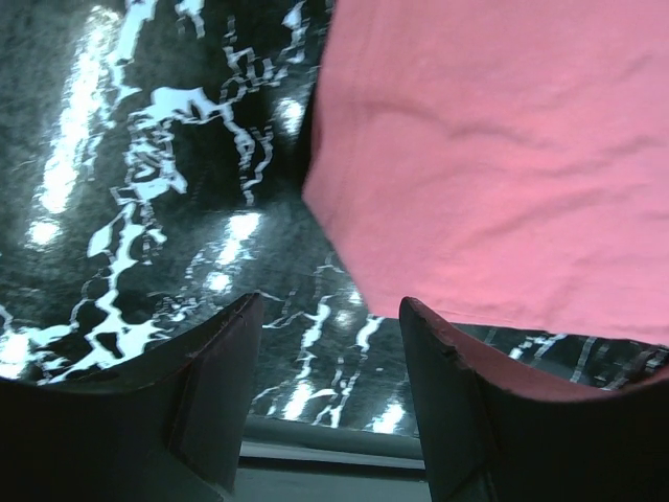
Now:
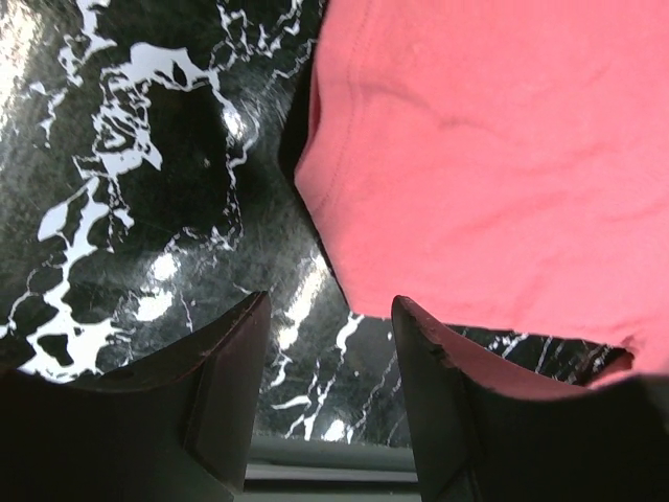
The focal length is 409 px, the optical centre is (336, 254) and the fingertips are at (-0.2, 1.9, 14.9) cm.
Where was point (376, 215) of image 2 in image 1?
[387, 225]
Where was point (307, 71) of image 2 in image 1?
[312, 96]
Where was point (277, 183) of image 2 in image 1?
[291, 199]
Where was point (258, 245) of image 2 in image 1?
[277, 254]
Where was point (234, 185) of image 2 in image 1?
[251, 203]
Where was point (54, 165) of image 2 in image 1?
[98, 195]
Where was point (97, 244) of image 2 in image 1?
[137, 258]
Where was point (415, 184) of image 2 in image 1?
[426, 194]
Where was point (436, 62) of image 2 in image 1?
[443, 74]
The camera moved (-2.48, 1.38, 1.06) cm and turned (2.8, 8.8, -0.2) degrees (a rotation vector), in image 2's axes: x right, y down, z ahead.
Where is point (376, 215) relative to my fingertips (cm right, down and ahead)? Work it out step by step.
In image 1: (387, 225)
Lens distortion: small
Without the rotation = (387, 225) rotated by (-2.8, -8.8, 0.2) degrees = (324, 245)
Disparity in x = 324 - 376 = -52 px
Pixels from centre = 324 - 336 = -12 px
Depth = (focal length * move right - pixels from centre * move ahead) / disparity = (409 * (-2.48) - (-12) * 1.06) / (-52) = (-1014.32 - (-12.72)) / (-52) = -1001.6 / (-52) = 19.3 cm
Right of the camera = (x - centre x) * depth / focal length = (376 - 336) * 19.3 / 409 = 1.9 cm
Down from the camera = (y - centre y) * depth / focal length = (215 - 254) * 19.3 / 409 = -1.8 cm
From the fingertips = (right, down, depth) - fingertips = (1.9, -1.8, 19.3) - (-0.2, 1.9, 14.9) = (2.1, -3.7, 4.4) cm
If I closed now, would that point be between the fingertips? no
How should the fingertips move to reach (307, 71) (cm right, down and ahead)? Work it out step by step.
In image 1: (312, 96)
Lens distortion: small
Without the rotation = (312, 96) rotated by (-2.8, -8.8, 0.2) degrees = (249, 115)
Disparity in x = 249 - 307 = -58 px
Pixels from centre = 249 - 336 = -87 px
Depth = (focal length * move right - pixels from centre * move ahead) / disparity = (409 * (-2.48) - (-87) * 1.06) / (-58) = (-1014.32 - (-92.22)) / (-58) = -922.1 / (-58) = 15.9 cm
Right of the camera = (x - centre x) * depth / focal length = (307 - 336) * 15.9 / 409 = -1.1 cm
Down from the camera = (y - centre y) * depth / focal length = (71 - 254) * 15.9 / 409 = -7.1 cm
From the fingertips = (right, down, depth) - fingertips = (-1.1, -7.1, 15.9) - (-0.2, 1.9, 14.9) = (-0.9, -9.0, 1.0) cm
If I closed now, would that point be between the fingertips? no
